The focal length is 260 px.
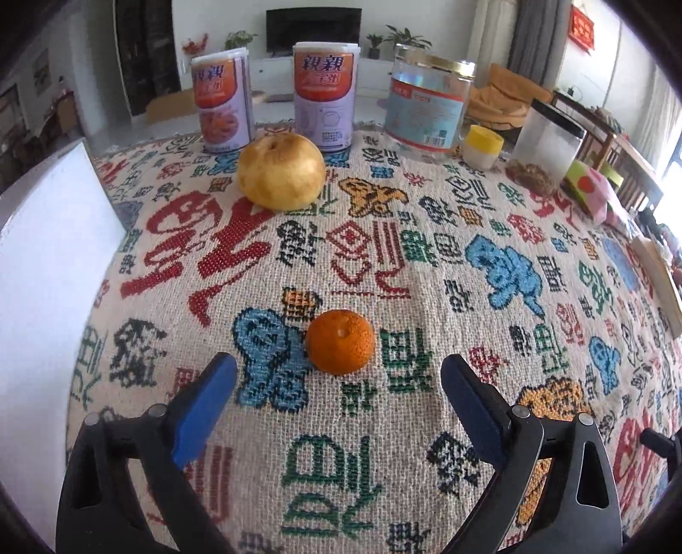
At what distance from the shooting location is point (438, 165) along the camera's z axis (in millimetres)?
255

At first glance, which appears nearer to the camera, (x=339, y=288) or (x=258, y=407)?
(x=258, y=407)

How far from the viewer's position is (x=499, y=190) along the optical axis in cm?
23.9

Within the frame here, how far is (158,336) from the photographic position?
126 millimetres

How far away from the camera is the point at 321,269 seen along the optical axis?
16.0 centimetres

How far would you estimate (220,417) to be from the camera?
0.346 ft

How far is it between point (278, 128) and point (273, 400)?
1.016 ft

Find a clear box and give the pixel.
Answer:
(550, 145)

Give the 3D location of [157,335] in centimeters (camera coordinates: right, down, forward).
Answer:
(-10.6, 3.1, 12.6)

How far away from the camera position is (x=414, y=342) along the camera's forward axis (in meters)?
0.135

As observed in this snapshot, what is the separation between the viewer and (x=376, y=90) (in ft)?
6.289

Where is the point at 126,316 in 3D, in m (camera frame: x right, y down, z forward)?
(-0.138, 0.023, 0.130)

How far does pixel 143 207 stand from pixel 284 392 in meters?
0.215

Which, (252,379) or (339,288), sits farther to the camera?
(339,288)

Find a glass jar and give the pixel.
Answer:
(428, 103)

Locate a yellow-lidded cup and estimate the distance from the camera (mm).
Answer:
(483, 147), 239 mm

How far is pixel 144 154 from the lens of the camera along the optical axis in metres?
0.266

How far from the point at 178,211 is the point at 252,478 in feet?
0.672

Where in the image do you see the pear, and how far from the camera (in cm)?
(282, 170), 15.5 cm

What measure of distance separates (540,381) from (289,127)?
1.187ft

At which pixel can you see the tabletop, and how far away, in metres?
[426,264], 0.166 metres

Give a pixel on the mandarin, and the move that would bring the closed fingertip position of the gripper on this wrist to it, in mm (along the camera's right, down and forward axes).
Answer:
(341, 341), offset (2, -9, -19)

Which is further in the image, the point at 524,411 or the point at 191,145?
the point at 191,145
